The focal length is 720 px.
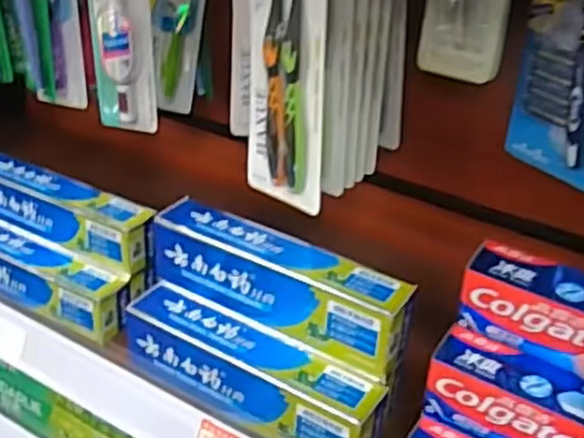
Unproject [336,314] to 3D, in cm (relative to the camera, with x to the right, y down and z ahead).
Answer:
(2.9, 6.1, 46.5)

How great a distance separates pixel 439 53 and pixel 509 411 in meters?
0.244

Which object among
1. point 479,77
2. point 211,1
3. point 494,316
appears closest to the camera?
point 494,316

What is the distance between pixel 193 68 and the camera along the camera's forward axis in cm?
65.7

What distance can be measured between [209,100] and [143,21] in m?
0.131

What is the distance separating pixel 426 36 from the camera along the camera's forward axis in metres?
0.510

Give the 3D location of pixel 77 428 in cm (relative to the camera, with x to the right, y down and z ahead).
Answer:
(-19.0, 18.4, 64.4)

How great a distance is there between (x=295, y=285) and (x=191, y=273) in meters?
0.091

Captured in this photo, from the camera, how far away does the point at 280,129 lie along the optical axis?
1.604 ft

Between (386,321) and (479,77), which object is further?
(479,77)

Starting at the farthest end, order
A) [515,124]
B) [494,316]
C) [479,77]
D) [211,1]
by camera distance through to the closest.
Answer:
[211,1] > [515,124] > [479,77] > [494,316]

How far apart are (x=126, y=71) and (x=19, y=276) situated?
189 millimetres

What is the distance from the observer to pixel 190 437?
516 mm

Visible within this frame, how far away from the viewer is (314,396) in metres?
0.457

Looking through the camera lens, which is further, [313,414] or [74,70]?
[74,70]

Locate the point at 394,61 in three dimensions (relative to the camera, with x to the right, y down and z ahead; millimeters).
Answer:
(81, -125, 566)

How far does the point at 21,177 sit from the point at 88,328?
14.5 centimetres

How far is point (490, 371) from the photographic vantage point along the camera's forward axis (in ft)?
1.421

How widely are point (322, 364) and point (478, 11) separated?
0.262m

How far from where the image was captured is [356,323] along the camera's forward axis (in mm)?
460

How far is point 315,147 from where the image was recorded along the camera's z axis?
0.490m

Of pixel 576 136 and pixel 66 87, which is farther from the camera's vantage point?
pixel 66 87

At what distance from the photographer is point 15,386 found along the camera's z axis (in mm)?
678
